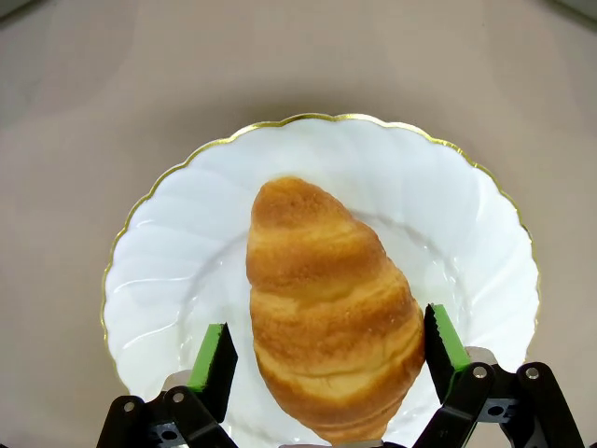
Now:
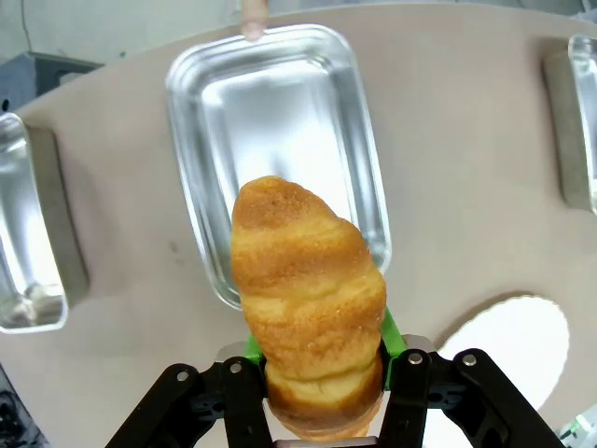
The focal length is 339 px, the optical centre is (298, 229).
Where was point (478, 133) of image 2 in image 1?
out of view
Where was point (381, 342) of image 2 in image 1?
on the gripper
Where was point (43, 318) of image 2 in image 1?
out of view
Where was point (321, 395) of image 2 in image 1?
moved
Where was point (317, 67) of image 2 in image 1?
out of view
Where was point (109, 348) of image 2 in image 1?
out of view
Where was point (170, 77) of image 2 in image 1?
out of view
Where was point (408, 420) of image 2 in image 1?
on the gripper
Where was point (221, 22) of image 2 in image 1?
out of view
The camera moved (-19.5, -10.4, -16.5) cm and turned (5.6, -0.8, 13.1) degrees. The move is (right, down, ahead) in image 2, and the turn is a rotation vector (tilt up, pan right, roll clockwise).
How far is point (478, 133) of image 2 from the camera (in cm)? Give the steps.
Match in image 1: out of view, so can't triangulate
Depth by eye ~ 26.9 cm
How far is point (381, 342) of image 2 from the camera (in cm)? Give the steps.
Match in image 1: it moves with the camera, so can't triangulate
Depth by eye ~ 11.4 cm
